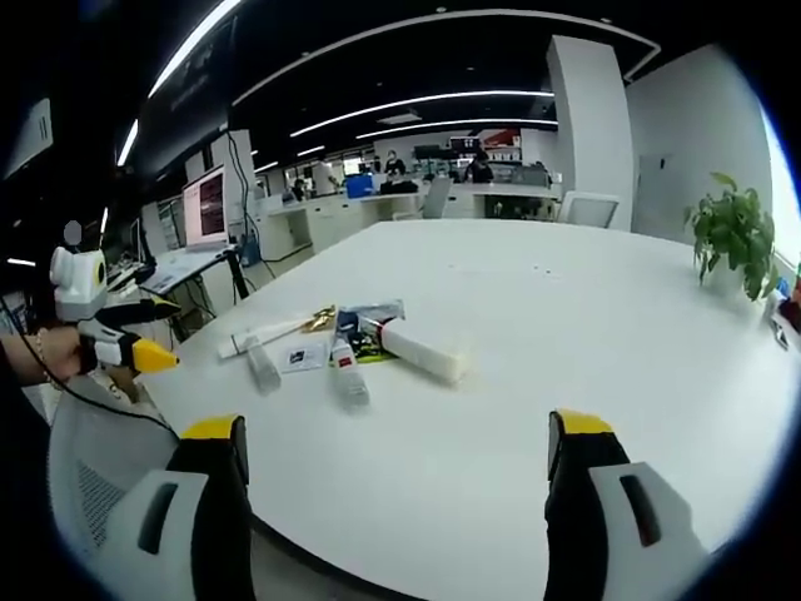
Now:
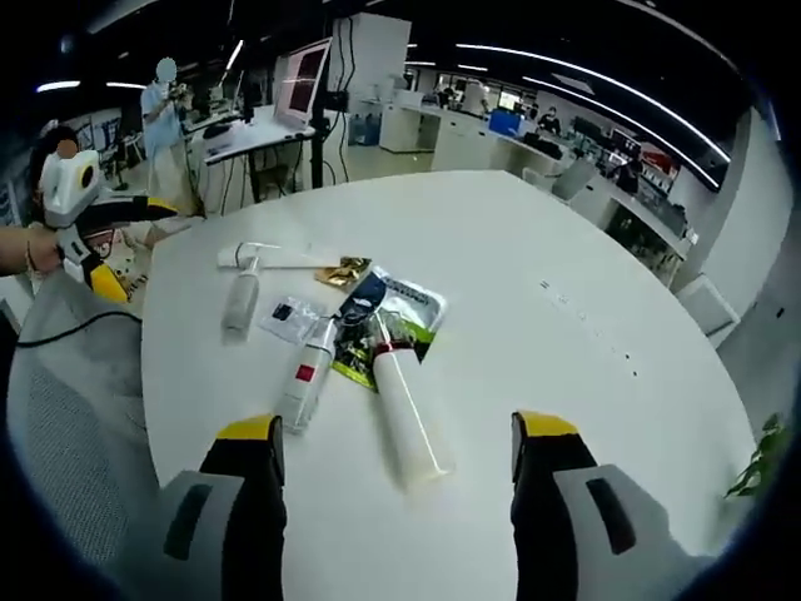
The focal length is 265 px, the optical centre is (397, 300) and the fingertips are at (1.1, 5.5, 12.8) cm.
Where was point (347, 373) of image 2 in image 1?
[368, 360]
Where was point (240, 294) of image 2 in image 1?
[261, 356]
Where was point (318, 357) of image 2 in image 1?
[347, 351]
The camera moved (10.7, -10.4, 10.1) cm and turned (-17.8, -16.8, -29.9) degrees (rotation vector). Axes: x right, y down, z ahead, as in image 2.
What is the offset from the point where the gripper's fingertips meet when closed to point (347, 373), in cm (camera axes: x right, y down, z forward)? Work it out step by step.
Match in image 1: (368, 360)
Lens distortion: small
Without the rotation = (368, 360) rotated by (17.8, 16.8, 29.9) degrees = (439, 278)
Disparity in y = 278 - 373 = -95 px
Pixels from centre = 278 - 300 = -22 px
Depth = (focal length · move down - pixels from centre · move ahead) / disparity = (265 · (-10.4) - (-22) · 10.1) / (-95) = (-2756 - (-222.2)) / (-95) = -2533.8 / (-95) = 26.7 cm
Right of the camera ≈ -5.2 cm
Down from the camera ≈ 7.6 cm
From the fingertips = (right, down, depth) - fingertips = (-5.2, 7.6, 26.7) - (1.1, 5.5, 12.8) = (-6.3, 2.1, 13.9) cm
Would closing now pinch that exact spot? no
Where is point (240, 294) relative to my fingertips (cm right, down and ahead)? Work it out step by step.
Match in image 1: (261, 356)
Lens distortion: significant, but it mostly cancels in the depth
Without the rotation = (261, 356) rotated by (17.8, 16.8, 29.9) degrees = (356, 224)
Disparity in x = 356 - 240 = 116 px
Pixels from centre = 356 - 397 = -41 px
Depth = (focal length · move right - pixels from centre · move ahead) / disparity = (265 · 10.7 - (-41) · 10.1) / 116 = (2835.5 - (-414.1)) / 116 = 3249.6 / 116 = 28.0 cm
Right of the camera ≈ -18.8 cm
Down from the camera ≈ -0.7 cm
From the fingertips = (right, down, depth) - fingertips = (-18.8, -0.7, 28.0) - (1.1, 5.5, 12.8) = (-19.9, -6.2, 15.2) cm
Would closing now pinch that exact spot? no
